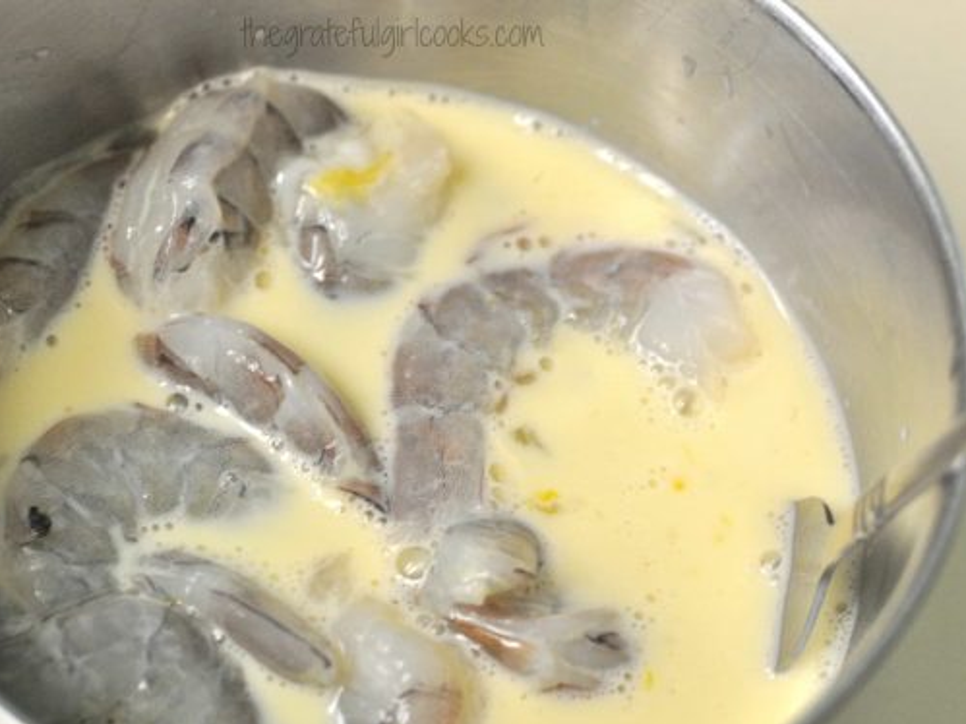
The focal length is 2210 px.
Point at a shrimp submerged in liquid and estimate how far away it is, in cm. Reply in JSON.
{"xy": [268, 393], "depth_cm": 38.8}
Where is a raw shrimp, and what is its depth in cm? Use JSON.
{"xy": [519, 318], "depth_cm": 40.2}
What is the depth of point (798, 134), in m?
0.40
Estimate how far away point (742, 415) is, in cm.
40.2
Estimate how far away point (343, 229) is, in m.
0.41
